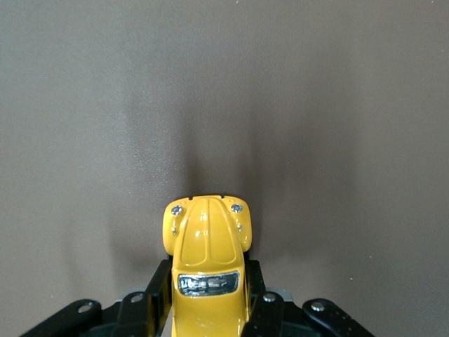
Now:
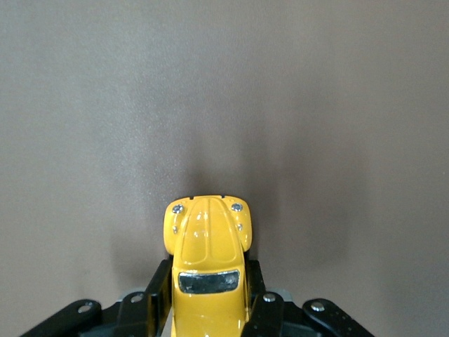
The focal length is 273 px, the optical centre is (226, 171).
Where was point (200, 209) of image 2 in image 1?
moved
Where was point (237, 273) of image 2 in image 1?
moved
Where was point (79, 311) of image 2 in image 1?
on the gripper
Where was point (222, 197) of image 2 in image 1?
moved
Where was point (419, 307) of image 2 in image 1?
out of view
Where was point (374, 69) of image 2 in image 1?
out of view
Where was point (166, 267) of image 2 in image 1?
on the gripper
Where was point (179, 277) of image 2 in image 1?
moved
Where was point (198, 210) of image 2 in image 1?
moved
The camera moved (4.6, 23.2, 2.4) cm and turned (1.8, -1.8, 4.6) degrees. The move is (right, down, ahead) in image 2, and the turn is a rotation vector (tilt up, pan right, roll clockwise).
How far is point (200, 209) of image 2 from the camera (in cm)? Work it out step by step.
In image 1: it moved, so can't triangulate
Depth by eye ~ 14.0 cm
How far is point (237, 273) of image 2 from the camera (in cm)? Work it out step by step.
In image 1: it moved, so can't triangulate
Depth by eye ~ 13.1 cm
